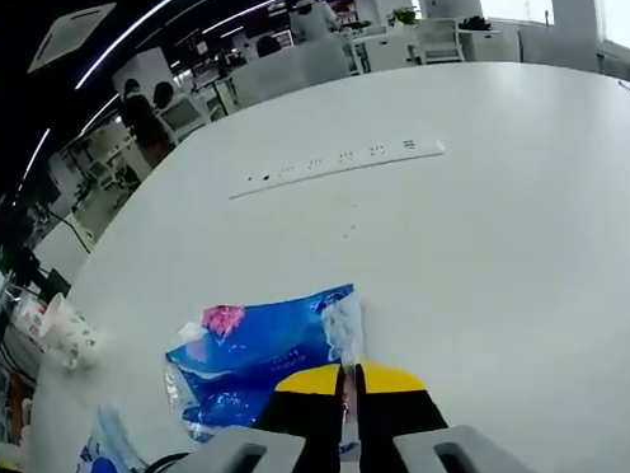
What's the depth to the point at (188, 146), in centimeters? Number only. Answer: 84.3
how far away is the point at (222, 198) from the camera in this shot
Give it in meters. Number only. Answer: 0.424
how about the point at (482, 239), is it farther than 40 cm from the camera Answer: No.
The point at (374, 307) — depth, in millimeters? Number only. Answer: 202
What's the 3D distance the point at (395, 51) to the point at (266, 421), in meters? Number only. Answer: 3.180
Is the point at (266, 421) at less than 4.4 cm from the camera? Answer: No.
